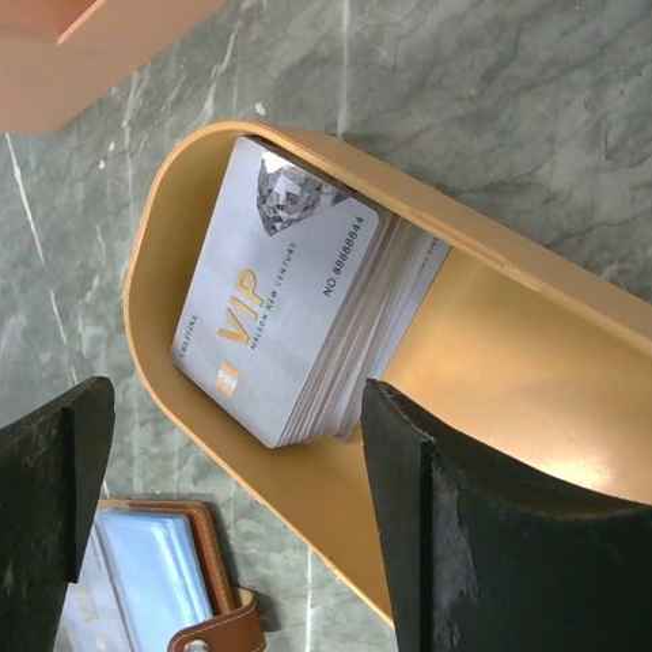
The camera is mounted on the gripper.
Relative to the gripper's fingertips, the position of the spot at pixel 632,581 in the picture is lower.
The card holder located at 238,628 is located 14.3 cm from the end effector's fingertips.
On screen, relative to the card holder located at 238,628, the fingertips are higher.
